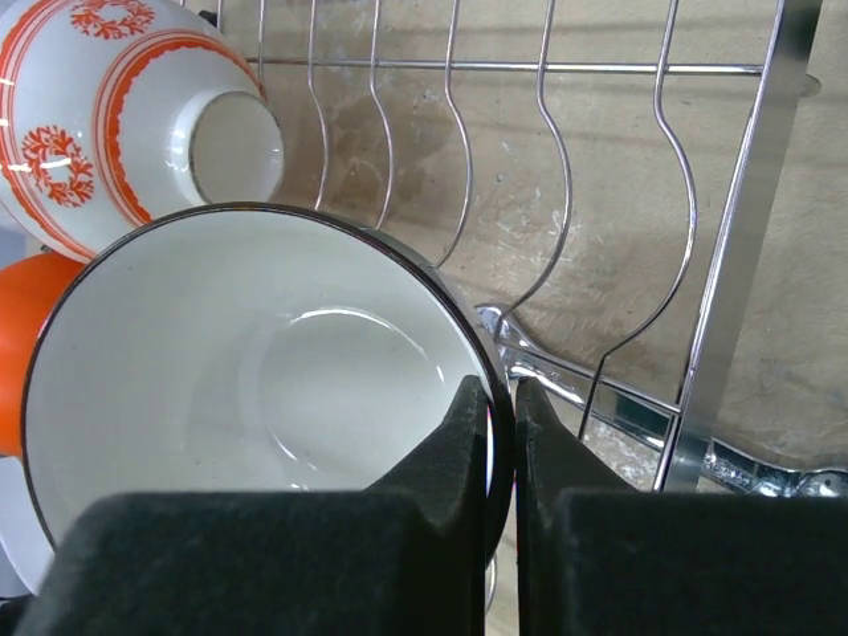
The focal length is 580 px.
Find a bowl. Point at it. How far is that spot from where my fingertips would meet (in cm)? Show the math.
Where the fingertips would meet: pixel (502, 386), depth: about 15.0 cm
Bowl: pixel (257, 351), depth: about 15.5 cm
Ahead = object depth - fingertip depth = 15.5 - 15.0 = 0.5 cm
Right of the fingertips: about -6.6 cm
Down from the fingertips: about -0.9 cm
Straight-line distance = sqrt(ahead^2 + right^2 + down^2) = sqrt(0.5^2 + (-6.6)^2 + (-0.9)^2) = 6.7 cm
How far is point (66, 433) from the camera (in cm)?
13.6
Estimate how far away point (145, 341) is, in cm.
14.1
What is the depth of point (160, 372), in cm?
14.7
